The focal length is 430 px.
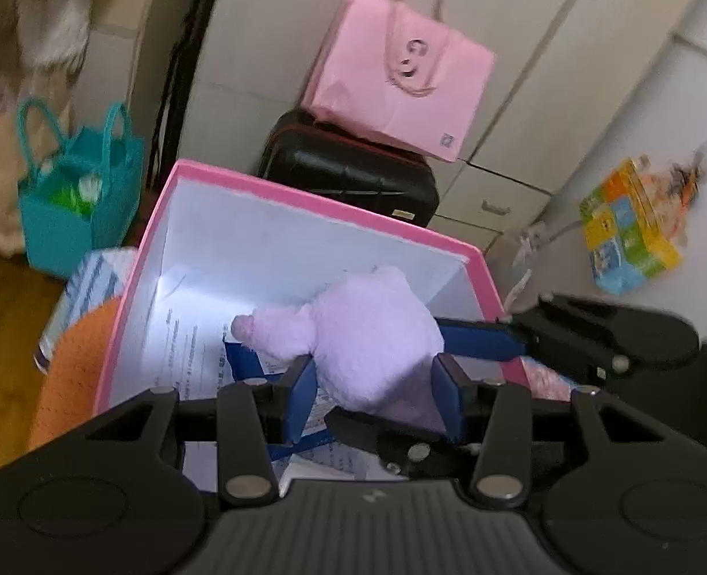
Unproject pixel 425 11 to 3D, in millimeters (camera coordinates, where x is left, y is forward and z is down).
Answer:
(-142, 729, -554)

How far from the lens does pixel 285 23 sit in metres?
0.72

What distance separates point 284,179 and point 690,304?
0.88 m

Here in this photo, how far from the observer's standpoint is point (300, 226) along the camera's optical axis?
256 millimetres

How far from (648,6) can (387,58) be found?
0.72 meters

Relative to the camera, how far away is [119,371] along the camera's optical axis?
0.16 meters

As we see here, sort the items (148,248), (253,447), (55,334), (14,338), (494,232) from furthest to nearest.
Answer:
(494,232)
(14,338)
(55,334)
(148,248)
(253,447)

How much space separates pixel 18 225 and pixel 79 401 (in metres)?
0.76

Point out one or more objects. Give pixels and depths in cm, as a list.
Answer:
- fluffy lilac plush toy (366, 344): 15.1 cm
- pink-rimmed cardboard box (321, 207): 24.6 cm
- pale pink paper bag (400, 79): 73.4 cm

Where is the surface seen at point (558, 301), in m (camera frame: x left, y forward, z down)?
(-0.098, 0.189, 0.008)

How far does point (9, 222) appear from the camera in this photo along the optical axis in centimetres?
68.0

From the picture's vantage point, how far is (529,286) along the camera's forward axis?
1237 mm

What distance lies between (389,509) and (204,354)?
23.5 cm

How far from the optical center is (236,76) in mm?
794

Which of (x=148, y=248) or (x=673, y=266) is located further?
(x=673, y=266)

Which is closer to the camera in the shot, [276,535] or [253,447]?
[276,535]

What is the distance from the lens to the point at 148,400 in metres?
0.09

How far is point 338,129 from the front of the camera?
803mm
